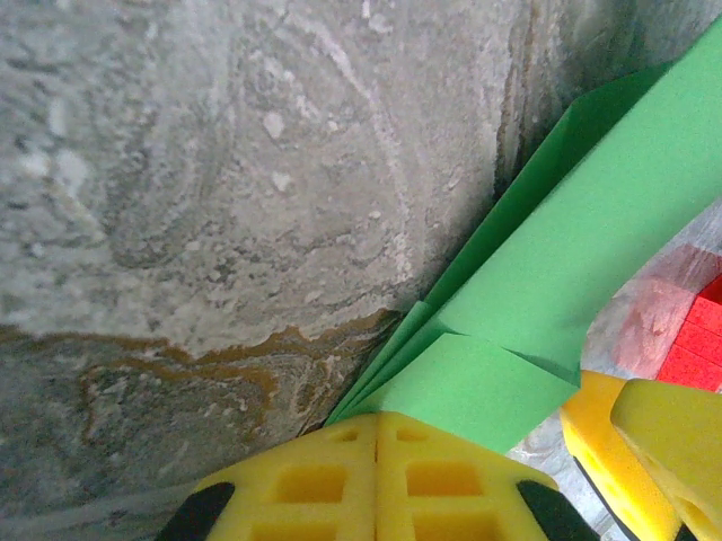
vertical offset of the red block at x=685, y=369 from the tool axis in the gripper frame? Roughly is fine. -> Shift 11 centimetres down.
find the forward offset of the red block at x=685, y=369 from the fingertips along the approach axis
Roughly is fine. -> Estimated 16 centimetres.
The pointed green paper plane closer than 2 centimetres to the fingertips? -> no
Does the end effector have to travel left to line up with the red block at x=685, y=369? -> no
